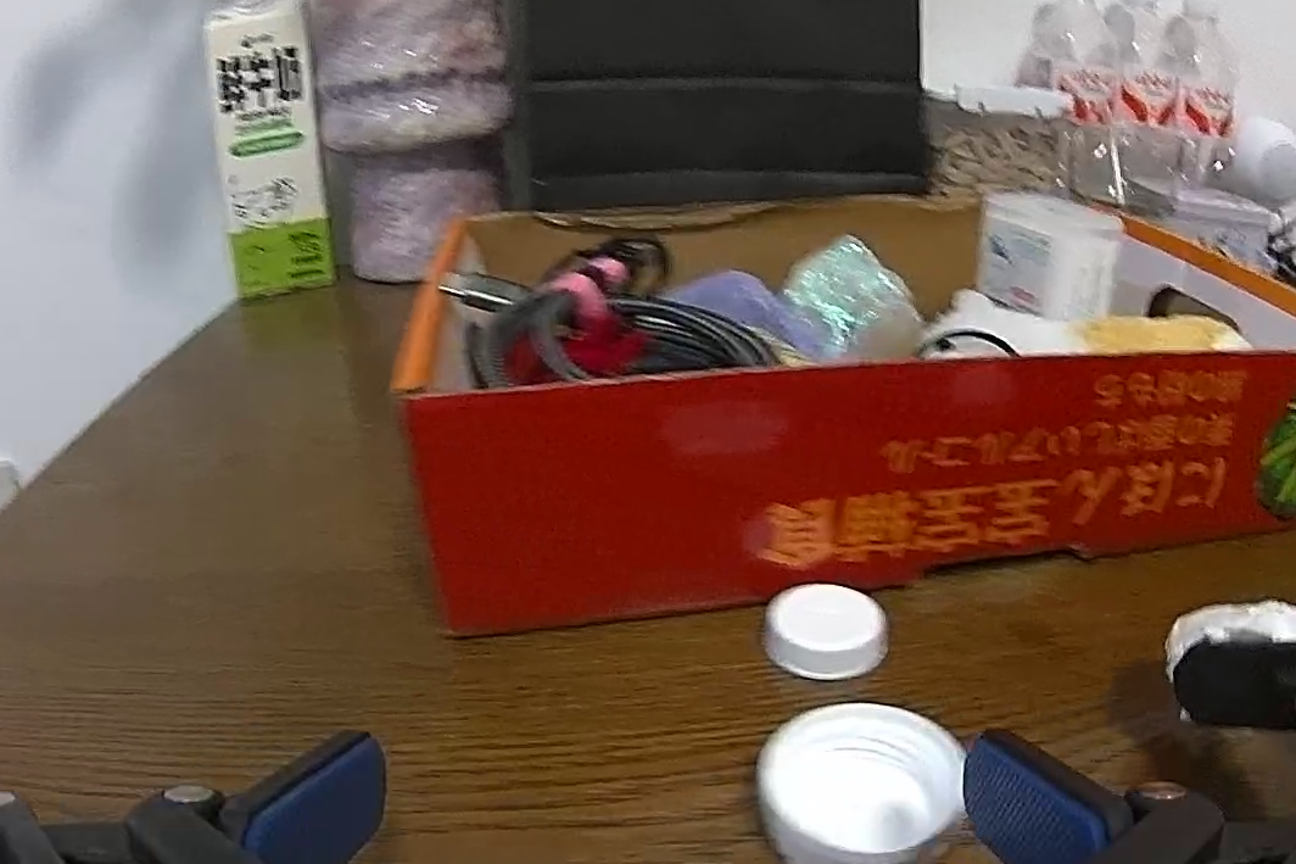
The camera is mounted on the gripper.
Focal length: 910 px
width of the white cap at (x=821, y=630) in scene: 3.1cm.
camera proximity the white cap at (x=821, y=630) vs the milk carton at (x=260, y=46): The white cap.
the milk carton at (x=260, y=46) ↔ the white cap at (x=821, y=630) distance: 54.8cm.
